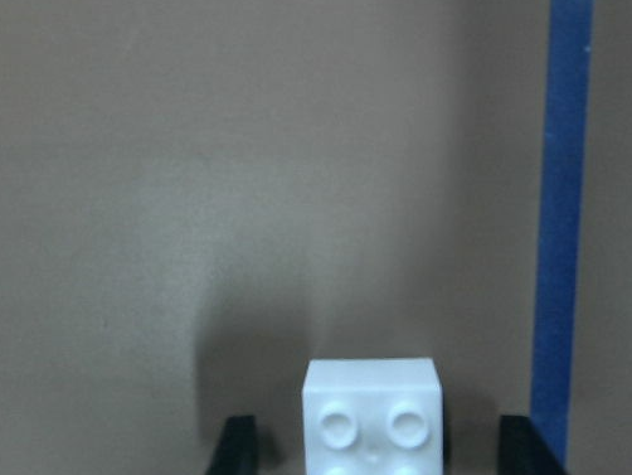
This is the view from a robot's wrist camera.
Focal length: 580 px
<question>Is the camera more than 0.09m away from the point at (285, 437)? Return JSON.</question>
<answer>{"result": true}</answer>
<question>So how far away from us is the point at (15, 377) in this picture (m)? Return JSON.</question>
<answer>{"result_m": 0.170}</answer>
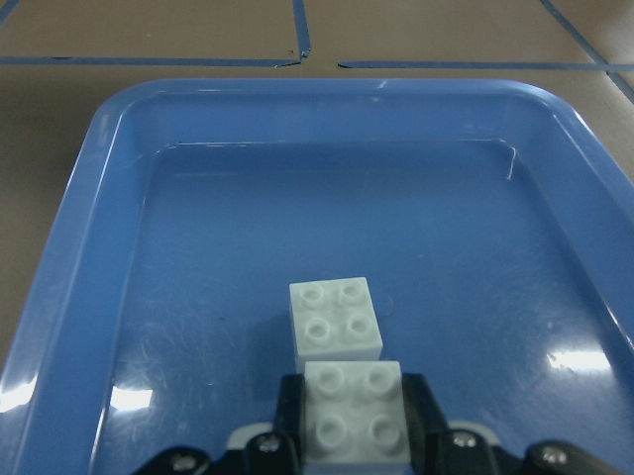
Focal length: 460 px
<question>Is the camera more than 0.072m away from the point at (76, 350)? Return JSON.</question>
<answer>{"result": true}</answer>
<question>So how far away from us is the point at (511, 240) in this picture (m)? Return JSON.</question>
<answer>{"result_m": 0.236}</answer>
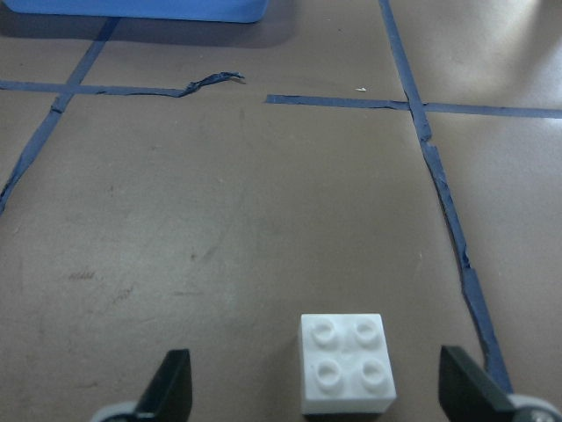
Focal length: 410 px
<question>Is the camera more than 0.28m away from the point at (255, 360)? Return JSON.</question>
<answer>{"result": false}</answer>
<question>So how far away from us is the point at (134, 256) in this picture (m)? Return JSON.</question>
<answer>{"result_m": 0.197}</answer>
